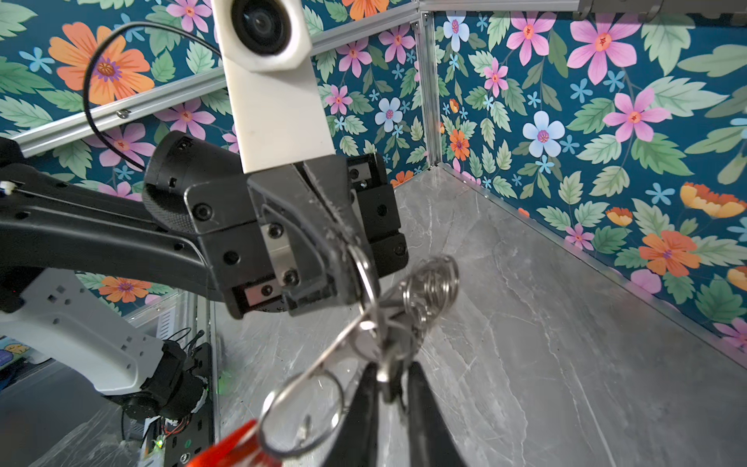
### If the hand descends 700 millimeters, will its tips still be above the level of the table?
no

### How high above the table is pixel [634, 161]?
187 millimeters

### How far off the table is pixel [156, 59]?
429 millimeters

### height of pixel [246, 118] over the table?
433 millimeters

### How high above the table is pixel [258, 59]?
450 millimeters

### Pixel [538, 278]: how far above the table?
0 millimeters

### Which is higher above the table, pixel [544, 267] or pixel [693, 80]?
pixel [693, 80]

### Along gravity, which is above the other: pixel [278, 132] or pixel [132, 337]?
pixel [278, 132]

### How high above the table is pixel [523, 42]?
324 millimeters

